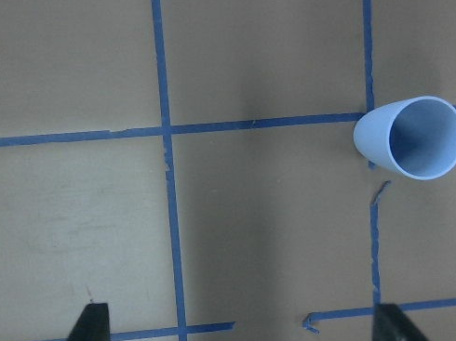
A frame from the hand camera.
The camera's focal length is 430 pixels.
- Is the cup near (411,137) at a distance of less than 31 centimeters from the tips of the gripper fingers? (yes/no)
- no
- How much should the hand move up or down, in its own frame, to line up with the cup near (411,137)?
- up: 4.6 centimeters
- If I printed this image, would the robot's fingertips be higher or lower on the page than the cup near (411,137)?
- lower
